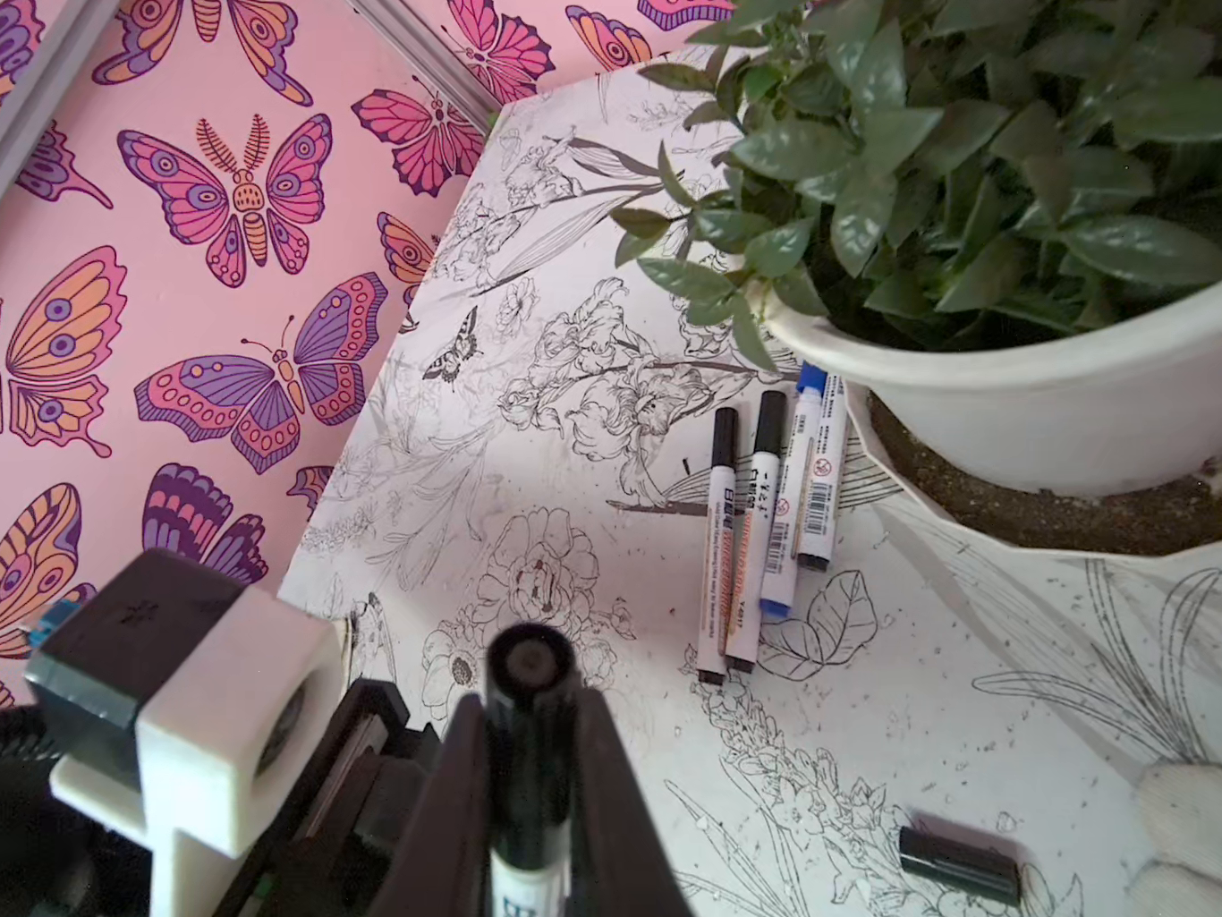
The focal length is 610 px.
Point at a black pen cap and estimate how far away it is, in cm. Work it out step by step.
Pixel: (532, 663)
Edge pixels: (525, 868), (536, 623)
Size in the image = sqrt((536 - 525)**2 + (868 - 623)**2) = 245 px
True size ~ 3.5 cm
Distance = focal length * true size / size in the image = 610 * 3.5 / 245 = 8.7 cm
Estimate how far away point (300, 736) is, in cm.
11.9
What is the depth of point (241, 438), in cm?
69.7
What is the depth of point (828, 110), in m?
0.18
